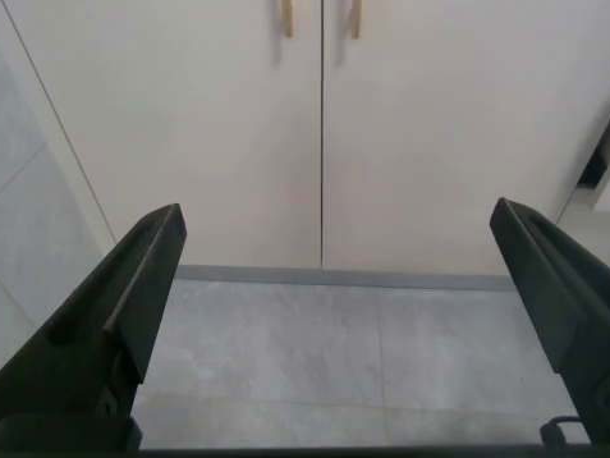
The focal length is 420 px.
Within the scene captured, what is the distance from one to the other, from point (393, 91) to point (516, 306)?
0.595 m

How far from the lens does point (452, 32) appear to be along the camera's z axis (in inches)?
19.53

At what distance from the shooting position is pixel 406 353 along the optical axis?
2.682 ft

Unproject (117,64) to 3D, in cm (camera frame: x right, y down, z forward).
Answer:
(-24.7, -21.6, 54.2)

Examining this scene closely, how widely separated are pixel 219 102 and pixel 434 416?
64.1 centimetres

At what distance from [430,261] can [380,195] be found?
0.206 m

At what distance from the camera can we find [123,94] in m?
0.571

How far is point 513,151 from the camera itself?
0.613 metres

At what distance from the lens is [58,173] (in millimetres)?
656

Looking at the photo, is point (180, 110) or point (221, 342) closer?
point (180, 110)

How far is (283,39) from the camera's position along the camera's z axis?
512 millimetres

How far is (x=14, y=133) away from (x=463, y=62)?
1.973 ft

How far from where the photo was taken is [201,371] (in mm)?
802

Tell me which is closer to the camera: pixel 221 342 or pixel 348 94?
pixel 348 94

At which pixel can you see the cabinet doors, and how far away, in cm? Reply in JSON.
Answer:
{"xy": [330, 114], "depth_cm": 58.3}

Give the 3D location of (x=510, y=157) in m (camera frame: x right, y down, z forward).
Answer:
(0.311, -0.108, 0.620)

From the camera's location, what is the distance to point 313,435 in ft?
2.337
